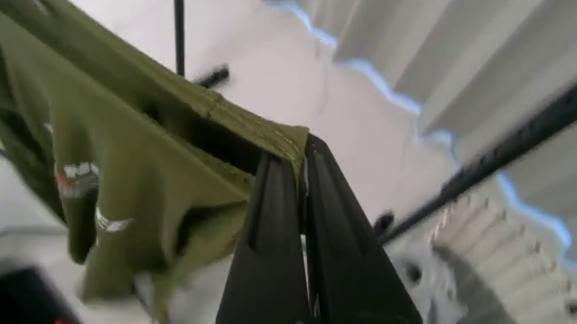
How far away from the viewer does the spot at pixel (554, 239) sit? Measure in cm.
About 123.6 cm.

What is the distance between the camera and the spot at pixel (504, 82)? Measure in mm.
Its depth is about 1087 mm.

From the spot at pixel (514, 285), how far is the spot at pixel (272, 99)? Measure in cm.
Looks like 85.9 cm.

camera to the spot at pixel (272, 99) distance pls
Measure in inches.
It's 49.9 in away.

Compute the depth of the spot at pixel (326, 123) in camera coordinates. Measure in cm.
Approximately 127.0 cm.

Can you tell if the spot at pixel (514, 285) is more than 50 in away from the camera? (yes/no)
No.

